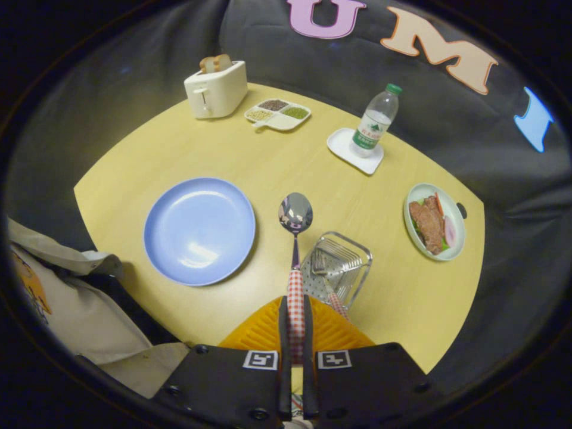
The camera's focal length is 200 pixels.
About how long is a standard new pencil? A standard new pencil is about 19 centimetres long, or roughly 7.5 inches.
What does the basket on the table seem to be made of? It seems to be made of metal wire.
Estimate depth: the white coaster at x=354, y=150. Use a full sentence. The white coaster at x=354, y=150 sits 41.6cm from the camera.
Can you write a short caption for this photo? A gripper at work over a table of kitchen items.
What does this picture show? A gripper holds a spoon with a checkered handle over a light yellow table set with a plate, a toaster, a bottle, a wire basket and dishes of food.
